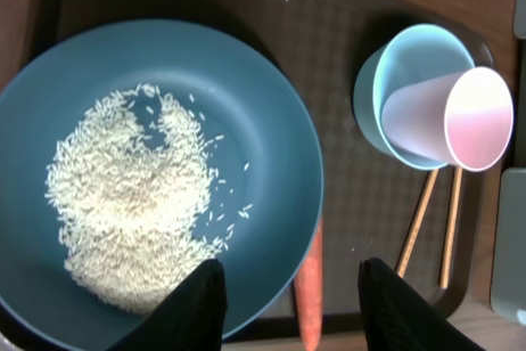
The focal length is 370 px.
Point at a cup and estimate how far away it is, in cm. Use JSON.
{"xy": [448, 113], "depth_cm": 25.6}
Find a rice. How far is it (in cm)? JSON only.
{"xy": [126, 193], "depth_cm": 24.5}
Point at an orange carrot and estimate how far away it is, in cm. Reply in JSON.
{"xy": [309, 278], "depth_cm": 27.9}
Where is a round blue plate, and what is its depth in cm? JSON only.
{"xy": [174, 55], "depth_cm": 23.9}
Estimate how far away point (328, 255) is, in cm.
32.3
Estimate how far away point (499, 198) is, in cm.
42.1
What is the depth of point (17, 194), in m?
0.209
